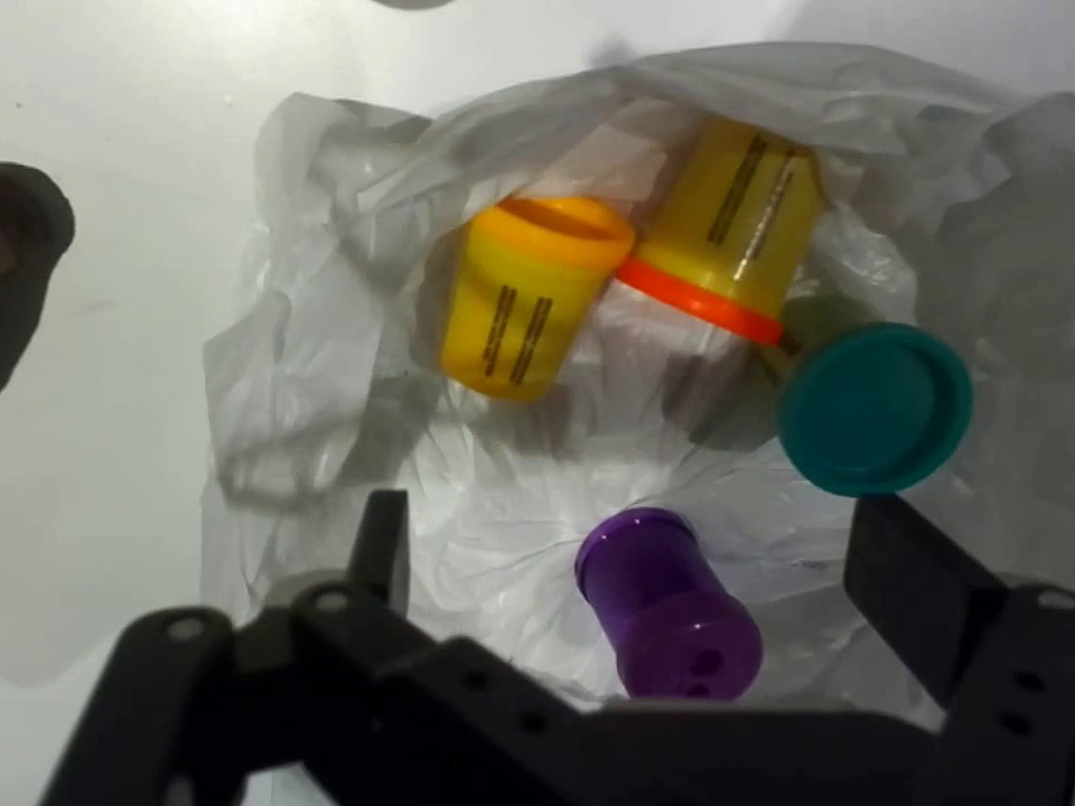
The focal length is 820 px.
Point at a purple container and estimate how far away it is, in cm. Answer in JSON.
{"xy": [670, 609], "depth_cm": 25.1}
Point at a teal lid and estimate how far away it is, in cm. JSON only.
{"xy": [877, 409], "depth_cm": 23.1}
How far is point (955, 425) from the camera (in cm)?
22.7
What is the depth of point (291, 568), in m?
0.211
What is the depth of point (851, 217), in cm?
23.5
